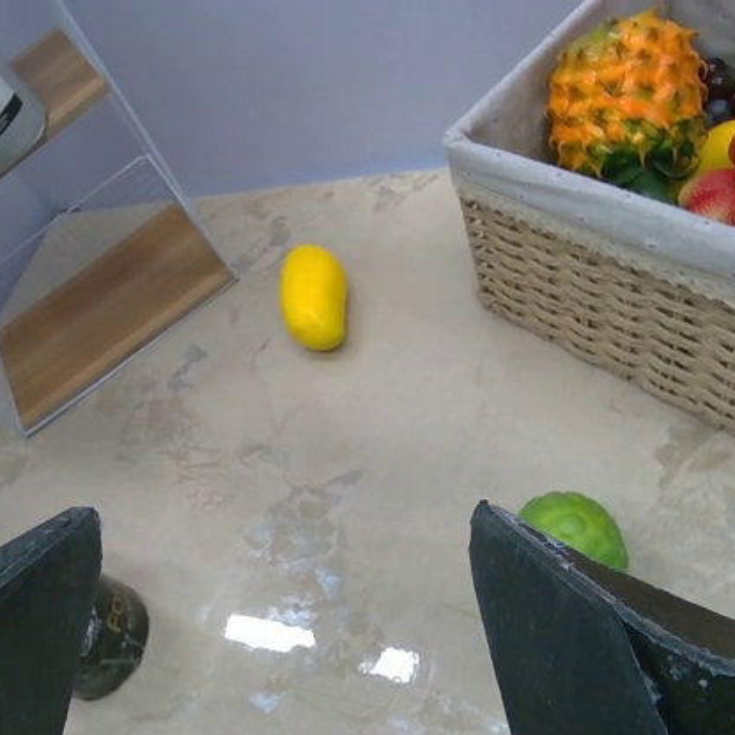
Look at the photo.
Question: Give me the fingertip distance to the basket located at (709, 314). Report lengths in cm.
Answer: 37.5

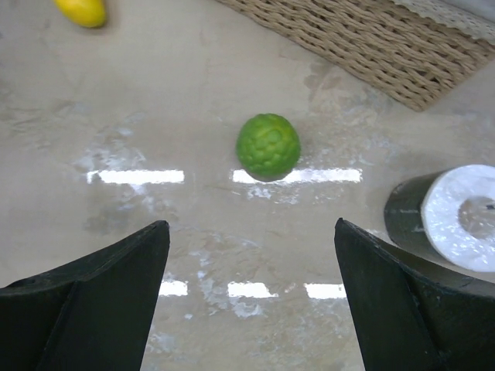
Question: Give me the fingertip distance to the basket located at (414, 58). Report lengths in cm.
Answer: 27.9

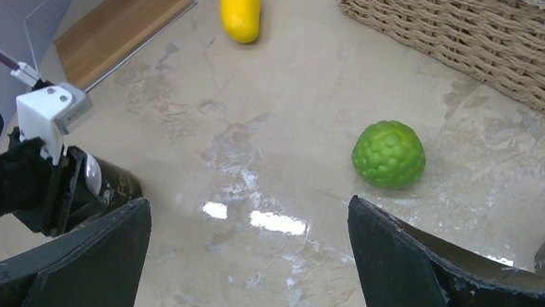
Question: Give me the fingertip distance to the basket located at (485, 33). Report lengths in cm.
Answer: 35.4

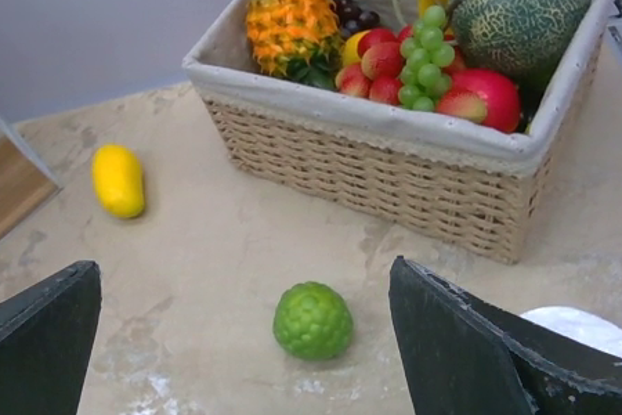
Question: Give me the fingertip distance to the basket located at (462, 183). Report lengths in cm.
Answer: 36.9

